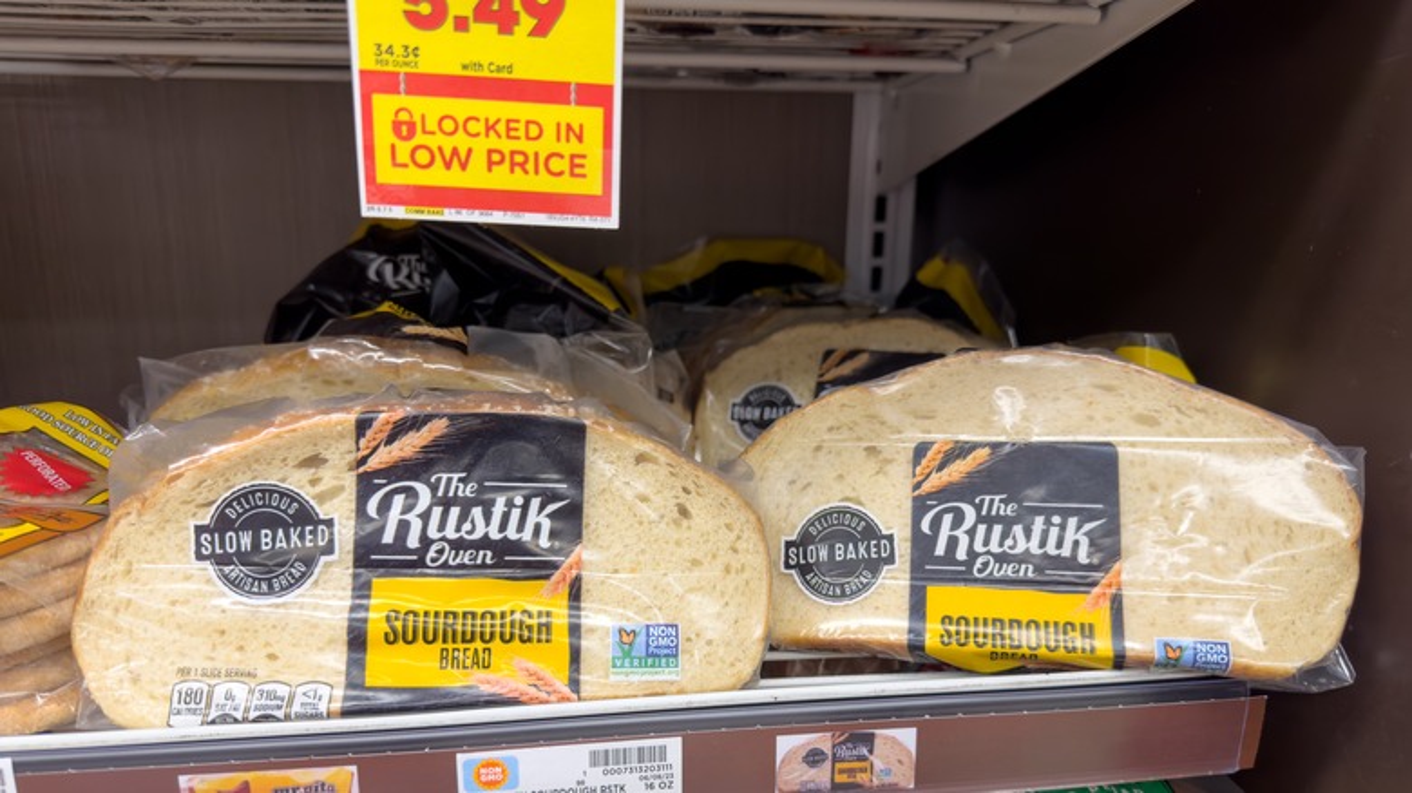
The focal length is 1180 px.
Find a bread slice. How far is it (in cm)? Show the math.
Location: (306, 632)
Opposite edges: (84, 589), (763, 551)
Span in the image = √((763 - 84)² + (589 - 551)²) = 680 px
Physical span ≈ 18.5 cm
Depth = focal length · physical span / span in the image = 1180 · 18.5 / 680 = 32.1 cm
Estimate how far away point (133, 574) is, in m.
0.317
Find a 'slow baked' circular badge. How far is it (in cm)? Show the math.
Location: (265, 542)
Opposite edges: (192, 544), (337, 538)
Span in the image = √((337 - 192)² + (544 - 538)²) = 145 px
Physical span ≈ 3.9 cm
Depth = focal length · physical span / span in the image = 1180 · 3.9 / 145 = 31.7 cm
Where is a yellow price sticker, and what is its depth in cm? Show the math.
Location: (489, 143)
Opposite edges: (373, 127), (601, 152)
Span in the image = √((601 - 373)² + (152 - 127)²) = 229 px
Physical span ≈ 6.0 cm
Depth = focal length · physical span / span in the image = 1180 · 6.0 / 229 = 30.9 cm
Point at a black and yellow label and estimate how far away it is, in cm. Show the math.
Location: (464, 562)
Opposite edges: (446, 707), (482, 413)
Span in the image = √((482 - 446)² + (707 - 413)²) = 296 px
Physical span ≈ 8.2 cm
Depth = focal length · physical span / span in the image = 1180 · 8.2 / 296 = 32.7 cm
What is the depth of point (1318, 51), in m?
0.357
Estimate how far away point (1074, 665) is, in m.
0.347
